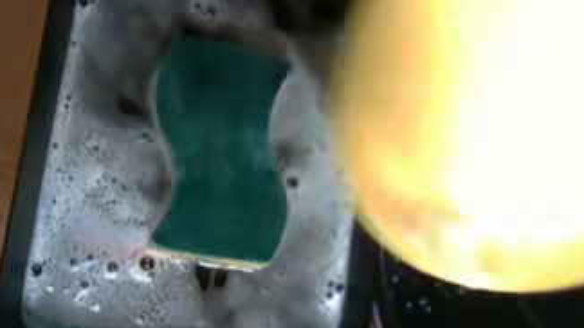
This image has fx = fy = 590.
Prompt: Which is more close to camera, pixel (x=547, y=29) or pixel (x=228, y=193)? Format: JSON
Response: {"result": "pixel (x=547, y=29)"}

Prompt: What is the depth value of pixel (x=354, y=249) in millimetres? Roughly is fine. Format: JSON
Response: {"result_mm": 342}

Prompt: What's the distance to pixel (x=273, y=246) from the camera position in millimetres? Roughly is fine. Format: JSON
Response: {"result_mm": 313}

Prompt: Give the depth of pixel (x=107, y=312) relative to the camera. Give it in millimetres. Roughly is fine. Format: JSON
Response: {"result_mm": 308}

Prompt: Is pixel (x=327, y=327) nearer than 170 mm to the camera or not? Format: JSON
Response: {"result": false}

Prompt: What's the camera depth reading for pixel (x=182, y=226) in millimetres? Roughly is fine. Format: JSON
Response: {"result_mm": 306}

